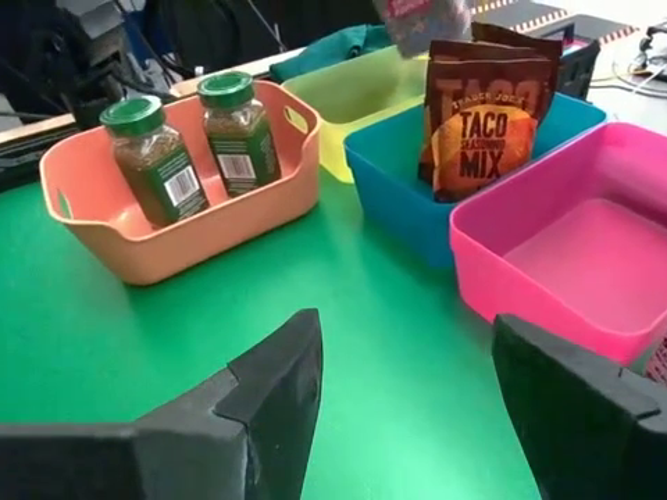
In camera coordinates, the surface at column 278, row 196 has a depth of 365 millimetres.
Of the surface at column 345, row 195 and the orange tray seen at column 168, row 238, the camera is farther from the surface at column 345, row 195.
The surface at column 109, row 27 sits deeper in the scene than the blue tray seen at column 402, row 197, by 173 millimetres.
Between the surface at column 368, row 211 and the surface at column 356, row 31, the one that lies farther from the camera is the surface at column 356, row 31.
